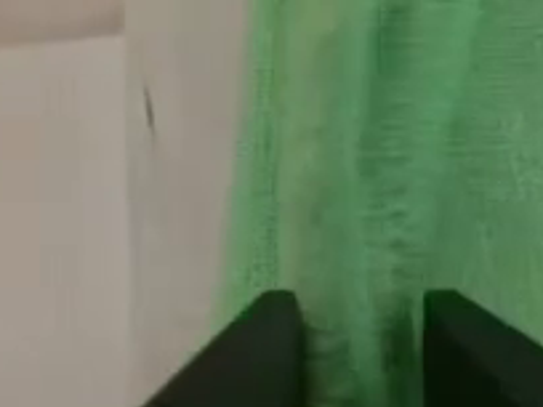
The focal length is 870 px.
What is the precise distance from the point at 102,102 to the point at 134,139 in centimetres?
1.2

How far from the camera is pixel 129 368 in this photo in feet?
0.585

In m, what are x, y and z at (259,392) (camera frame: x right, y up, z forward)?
(-0.001, -0.017, 0.079)

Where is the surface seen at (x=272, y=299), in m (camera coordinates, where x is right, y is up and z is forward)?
(0.000, -0.011, 0.102)

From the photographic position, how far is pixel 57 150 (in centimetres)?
19.1

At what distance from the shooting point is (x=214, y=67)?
195 mm

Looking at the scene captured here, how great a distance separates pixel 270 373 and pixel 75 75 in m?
0.128

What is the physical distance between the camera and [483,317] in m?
0.097

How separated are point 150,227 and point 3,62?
52mm

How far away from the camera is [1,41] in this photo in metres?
0.199

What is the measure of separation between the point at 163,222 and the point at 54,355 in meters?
0.035

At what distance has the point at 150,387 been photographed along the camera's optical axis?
177mm

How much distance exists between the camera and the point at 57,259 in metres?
0.185

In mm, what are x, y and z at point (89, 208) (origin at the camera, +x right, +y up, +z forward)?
(-39, -1, 188)

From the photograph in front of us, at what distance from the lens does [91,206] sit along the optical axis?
0.188 meters

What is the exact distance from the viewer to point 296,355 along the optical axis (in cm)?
9.9
